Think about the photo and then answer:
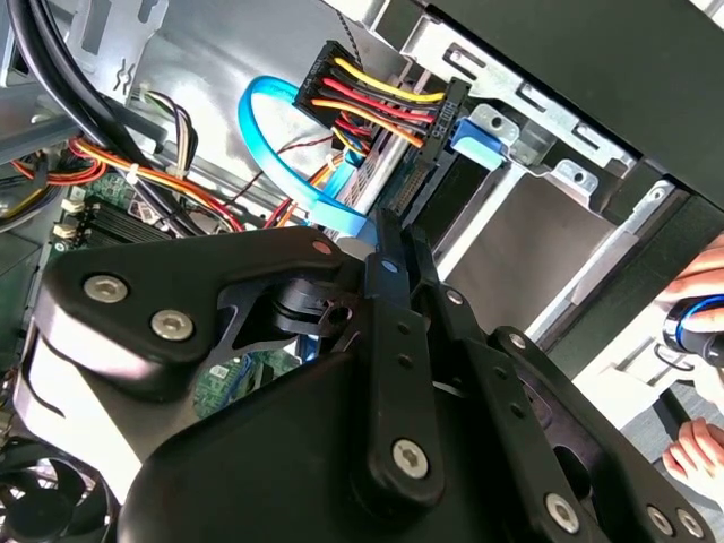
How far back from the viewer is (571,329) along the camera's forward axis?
16.3 centimetres

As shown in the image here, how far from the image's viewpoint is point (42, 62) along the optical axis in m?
0.163

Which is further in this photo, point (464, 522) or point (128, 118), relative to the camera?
point (128, 118)

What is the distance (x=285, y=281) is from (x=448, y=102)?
0.213 ft

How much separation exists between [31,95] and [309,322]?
198 mm

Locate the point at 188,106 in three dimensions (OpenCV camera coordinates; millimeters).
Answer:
(-112, -105, 288)

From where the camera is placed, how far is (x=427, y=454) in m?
0.067

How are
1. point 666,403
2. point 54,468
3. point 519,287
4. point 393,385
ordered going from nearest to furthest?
1. point 393,385
2. point 519,287
3. point 54,468
4. point 666,403

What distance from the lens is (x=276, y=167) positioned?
0.473 feet

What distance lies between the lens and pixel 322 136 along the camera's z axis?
0.300m

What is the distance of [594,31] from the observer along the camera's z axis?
11.8 centimetres

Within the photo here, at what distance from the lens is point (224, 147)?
30.2cm

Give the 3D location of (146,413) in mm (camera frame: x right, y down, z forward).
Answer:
(-33, 22, 68)

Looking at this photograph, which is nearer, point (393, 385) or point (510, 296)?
point (393, 385)

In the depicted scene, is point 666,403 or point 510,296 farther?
point 666,403

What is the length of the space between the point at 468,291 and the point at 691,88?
0.538 feet

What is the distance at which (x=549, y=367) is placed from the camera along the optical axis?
0.112 metres

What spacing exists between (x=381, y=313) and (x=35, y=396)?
6.5cm

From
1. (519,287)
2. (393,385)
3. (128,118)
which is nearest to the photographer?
(393,385)

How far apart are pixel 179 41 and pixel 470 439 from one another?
285mm

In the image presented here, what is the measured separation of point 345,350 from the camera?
0.316ft

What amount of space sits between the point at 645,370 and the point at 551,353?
0.304 m

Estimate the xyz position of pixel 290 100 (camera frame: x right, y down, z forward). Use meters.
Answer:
(-0.028, -0.066, 0.174)
